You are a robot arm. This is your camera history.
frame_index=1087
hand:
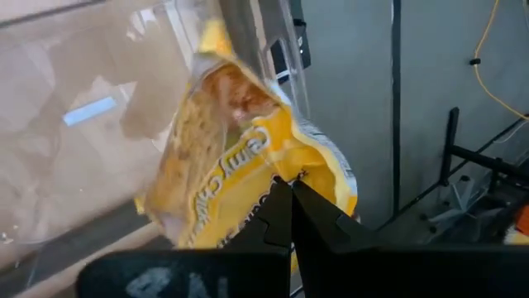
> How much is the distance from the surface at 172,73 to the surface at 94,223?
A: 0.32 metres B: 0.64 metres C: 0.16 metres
C: 0.16 metres
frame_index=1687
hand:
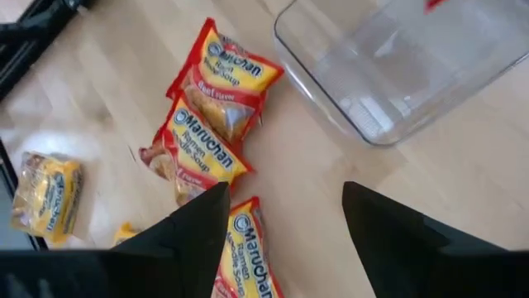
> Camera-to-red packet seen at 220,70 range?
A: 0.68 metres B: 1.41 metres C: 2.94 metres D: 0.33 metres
D: 0.33 metres
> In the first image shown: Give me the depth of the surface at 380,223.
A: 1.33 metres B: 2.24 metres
B: 2.24 metres
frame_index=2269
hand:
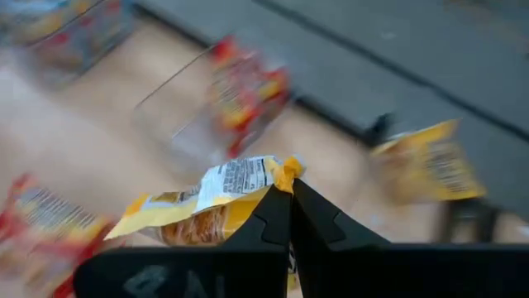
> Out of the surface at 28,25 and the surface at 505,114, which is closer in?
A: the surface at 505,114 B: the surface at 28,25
B: the surface at 28,25
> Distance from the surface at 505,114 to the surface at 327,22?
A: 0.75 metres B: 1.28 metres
B: 1.28 metres
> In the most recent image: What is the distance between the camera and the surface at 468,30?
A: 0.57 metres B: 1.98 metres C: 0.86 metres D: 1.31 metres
B: 1.98 metres
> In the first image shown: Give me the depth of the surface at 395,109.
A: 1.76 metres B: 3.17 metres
A: 1.76 metres
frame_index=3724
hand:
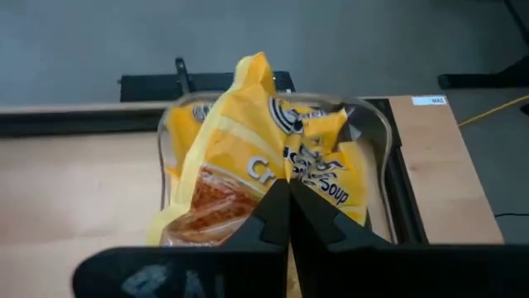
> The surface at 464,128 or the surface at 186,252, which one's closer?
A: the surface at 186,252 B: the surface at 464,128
A: the surface at 186,252
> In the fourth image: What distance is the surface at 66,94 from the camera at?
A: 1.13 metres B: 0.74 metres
A: 1.13 metres
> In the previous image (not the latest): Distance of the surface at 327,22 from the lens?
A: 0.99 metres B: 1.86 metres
B: 1.86 metres
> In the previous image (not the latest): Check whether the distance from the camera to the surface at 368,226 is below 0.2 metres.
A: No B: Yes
A: No
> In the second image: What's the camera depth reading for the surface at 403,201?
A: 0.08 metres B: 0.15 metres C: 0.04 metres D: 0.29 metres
D: 0.29 metres
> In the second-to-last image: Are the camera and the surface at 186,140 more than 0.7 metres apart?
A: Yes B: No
B: No
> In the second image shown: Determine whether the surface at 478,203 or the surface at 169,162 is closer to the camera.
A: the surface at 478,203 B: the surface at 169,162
A: the surface at 478,203
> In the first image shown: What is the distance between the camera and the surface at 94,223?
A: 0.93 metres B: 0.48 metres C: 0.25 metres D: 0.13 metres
C: 0.25 metres
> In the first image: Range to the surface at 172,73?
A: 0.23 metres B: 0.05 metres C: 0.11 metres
A: 0.23 metres
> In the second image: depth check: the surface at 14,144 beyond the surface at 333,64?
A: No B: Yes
B: Yes
